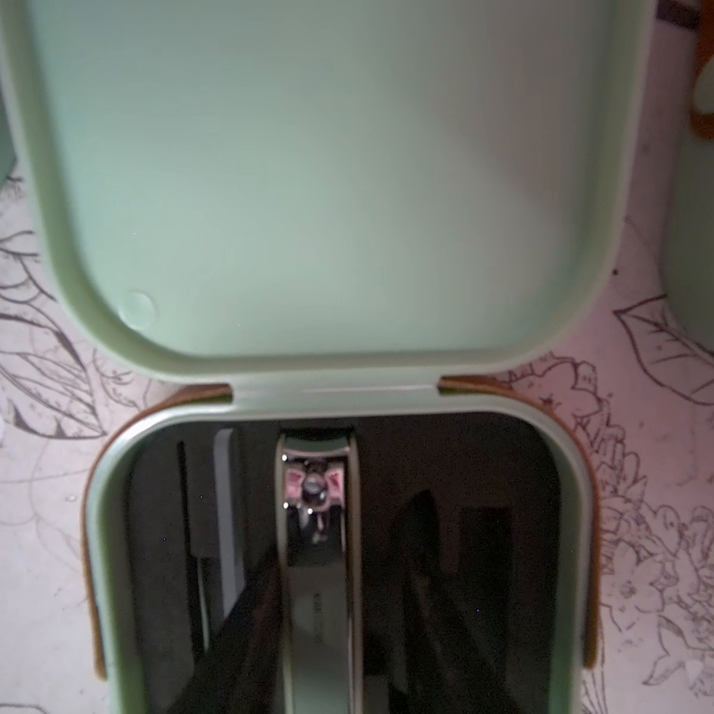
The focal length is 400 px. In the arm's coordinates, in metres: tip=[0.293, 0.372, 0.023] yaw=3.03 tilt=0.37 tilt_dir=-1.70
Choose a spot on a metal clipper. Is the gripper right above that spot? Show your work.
Metal clipper: pixel (318, 587)
Spot straight below the gripper: (346, 577)
Error right in the picture ≈ -0.006 m
Error up in the picture ≈ 0.002 m
Picture right, in the arm's axes = (cos(yaw), sin(yaw)) = (cos(3.03), sin(3.03)) = (-0.994, 0.111)
Picture up, in the arm's axes = (-sin(yaw), cos(yaw)) = (-0.111, -0.994)
Move = error right * picture right + error up * picture up = -0.006 * (-0.994, 0.111) + 0.002 * (-0.111, -0.994) = (0.006, -0.003) m
Goal = tip + move = (0.293, 0.372) + (0.006, -0.003) = (0.299, 0.369) m
Distance to move = sqrt(0.006^2 + (-0.003)^2) = 0.007 m
Lined up (within 0.02 m)? 0.007 < 0.02, so yes
